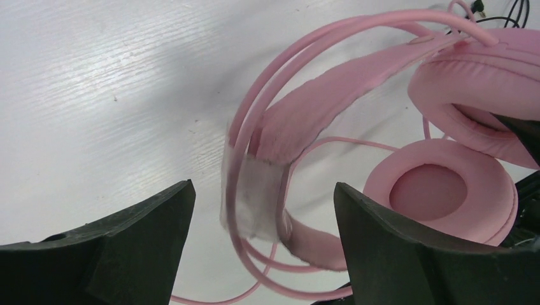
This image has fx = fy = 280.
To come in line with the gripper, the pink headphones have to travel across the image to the left.
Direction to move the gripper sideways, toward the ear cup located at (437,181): right.
